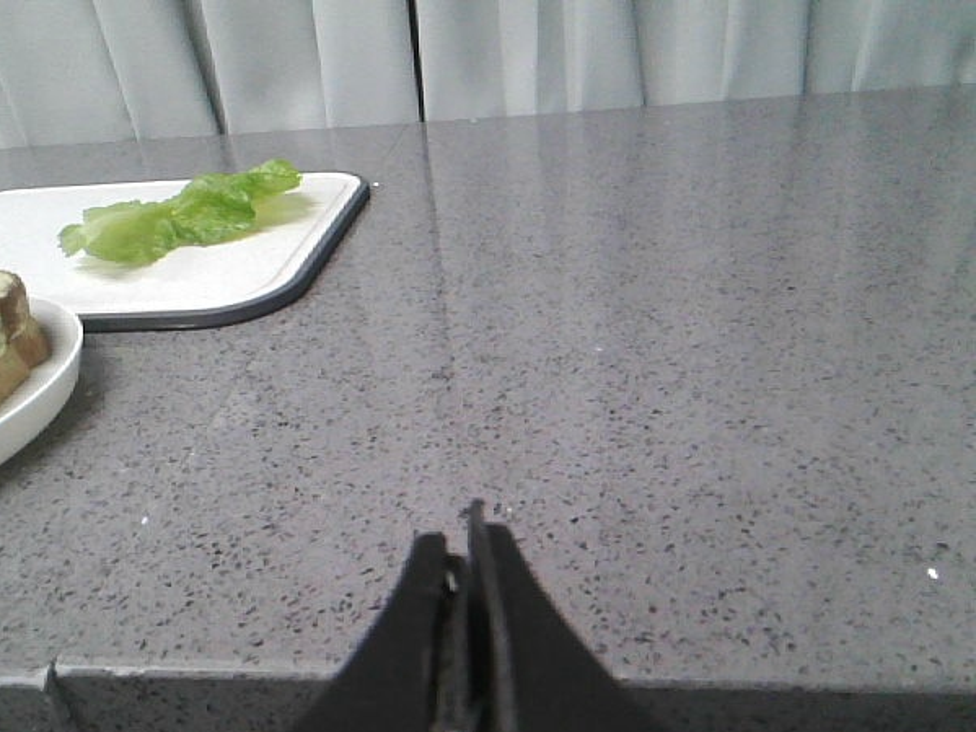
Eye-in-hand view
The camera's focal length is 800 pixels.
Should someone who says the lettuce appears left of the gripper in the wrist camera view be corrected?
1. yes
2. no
2
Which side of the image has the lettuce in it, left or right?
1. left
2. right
1
